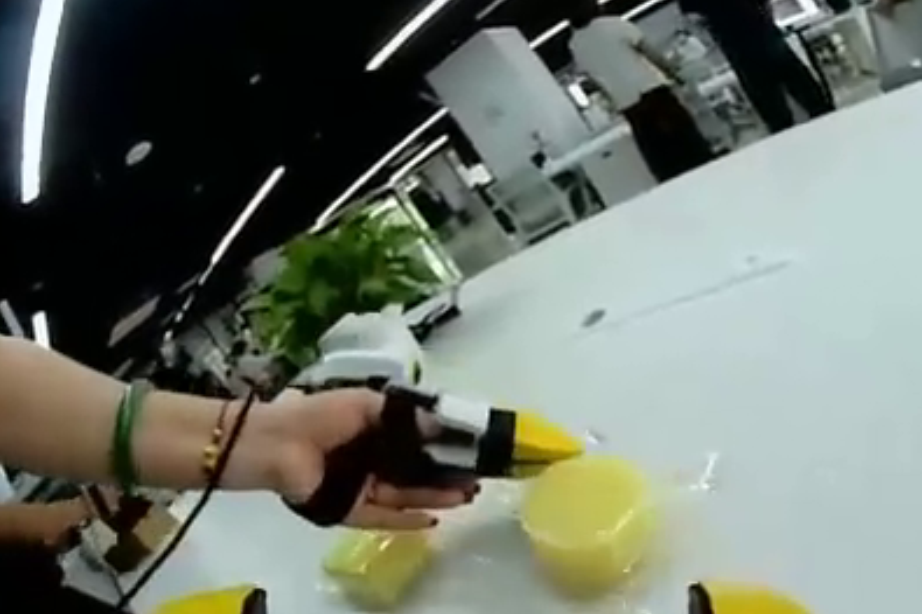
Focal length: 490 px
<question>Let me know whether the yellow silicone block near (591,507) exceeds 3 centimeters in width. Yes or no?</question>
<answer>Yes.</answer>
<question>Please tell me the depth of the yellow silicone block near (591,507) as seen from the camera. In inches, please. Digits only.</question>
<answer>10.7</answer>
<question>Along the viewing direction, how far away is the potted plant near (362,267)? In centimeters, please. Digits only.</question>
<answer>83.7</answer>
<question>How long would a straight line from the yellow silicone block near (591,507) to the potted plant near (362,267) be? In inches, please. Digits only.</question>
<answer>26.8</answer>
